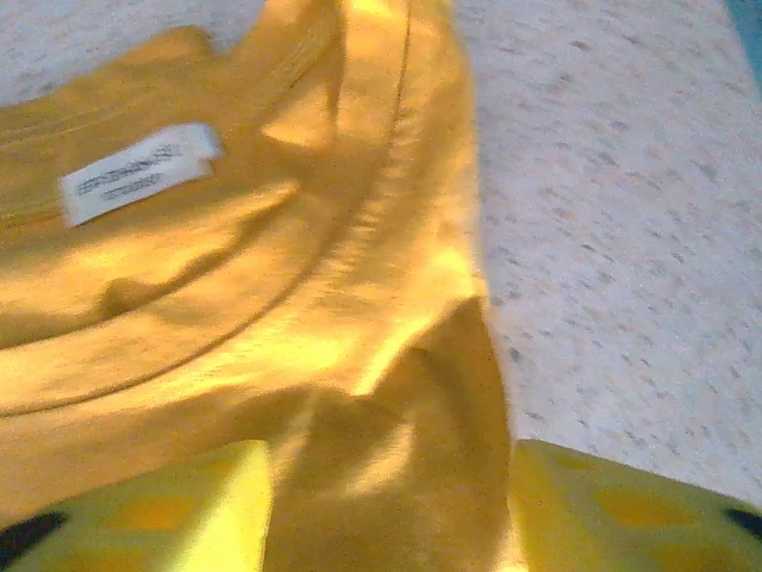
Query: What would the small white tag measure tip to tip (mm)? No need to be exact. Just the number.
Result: 62
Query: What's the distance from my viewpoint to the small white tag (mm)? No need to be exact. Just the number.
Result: 171
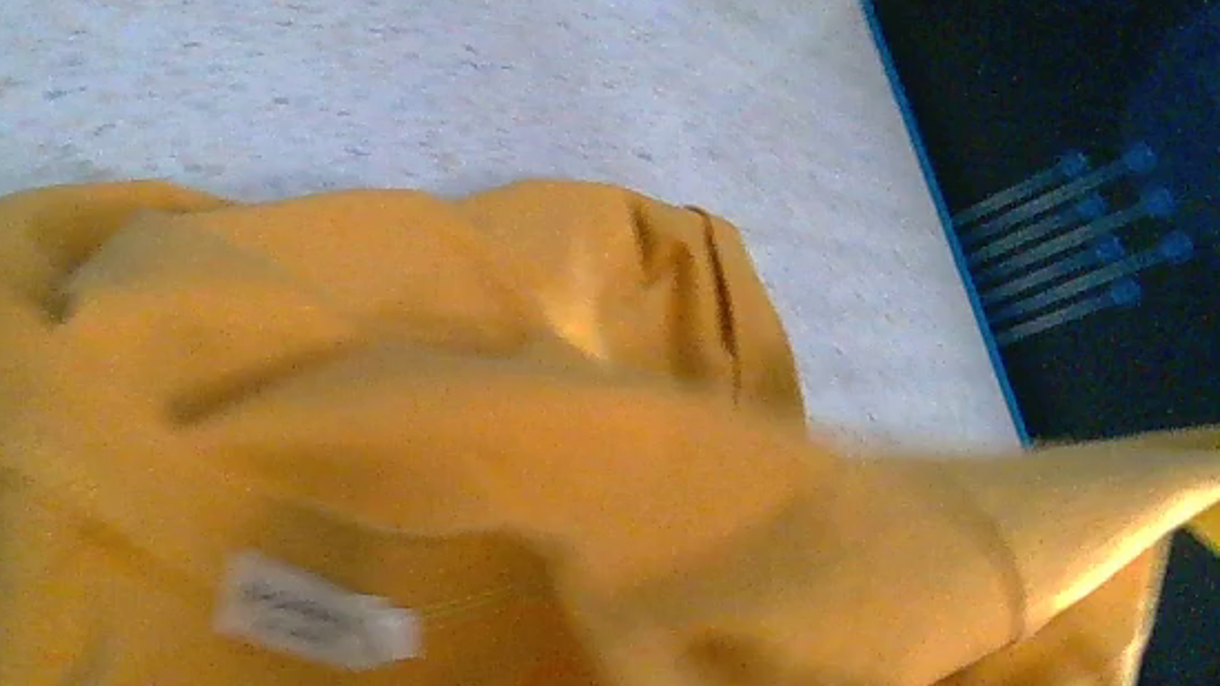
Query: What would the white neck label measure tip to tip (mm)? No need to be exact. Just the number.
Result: 48
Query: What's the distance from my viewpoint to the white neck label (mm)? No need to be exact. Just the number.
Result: 200
